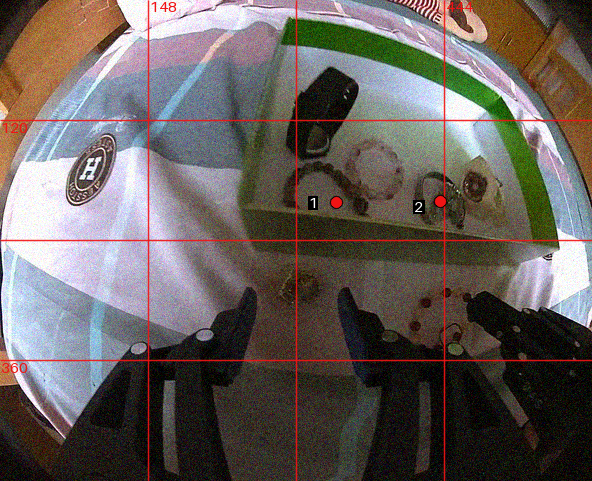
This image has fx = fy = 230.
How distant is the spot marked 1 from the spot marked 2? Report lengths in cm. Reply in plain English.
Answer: Around 10.0 cm.
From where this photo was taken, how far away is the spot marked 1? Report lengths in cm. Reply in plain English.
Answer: The spot marked 1 sits about 16.4 cm away.
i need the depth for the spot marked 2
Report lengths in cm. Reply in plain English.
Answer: 17.3 cm.
